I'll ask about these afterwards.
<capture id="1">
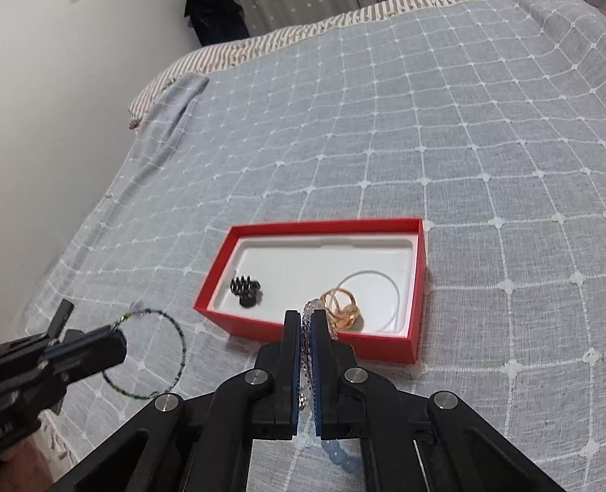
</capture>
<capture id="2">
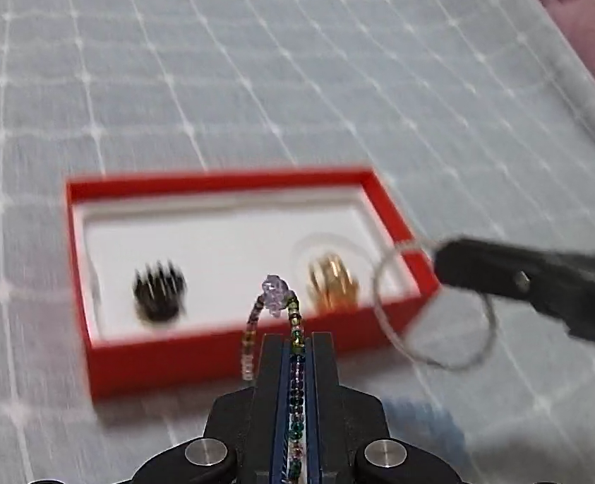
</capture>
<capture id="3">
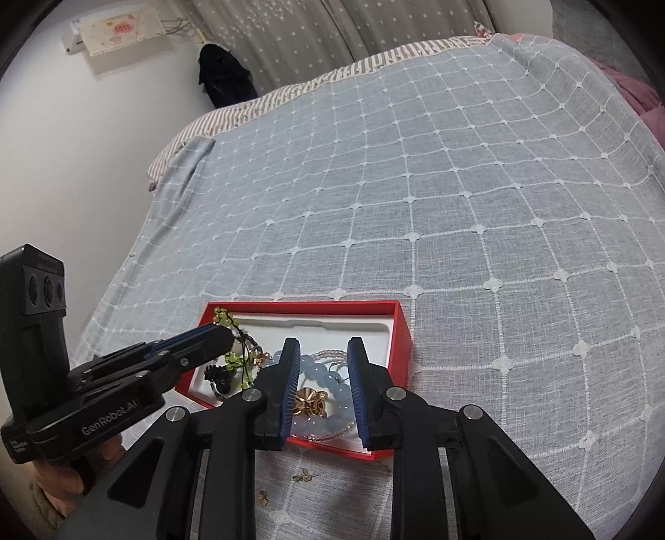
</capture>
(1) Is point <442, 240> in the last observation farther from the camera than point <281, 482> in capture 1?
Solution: Yes.
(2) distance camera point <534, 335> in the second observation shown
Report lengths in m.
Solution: About 0.335 metres.
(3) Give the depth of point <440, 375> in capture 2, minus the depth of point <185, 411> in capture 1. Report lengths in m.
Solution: 0.229 metres.
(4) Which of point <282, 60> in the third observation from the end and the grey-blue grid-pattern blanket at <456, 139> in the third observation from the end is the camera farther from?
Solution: Point <282, 60> in the third observation from the end.
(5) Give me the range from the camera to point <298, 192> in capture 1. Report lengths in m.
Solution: About 0.381 metres.
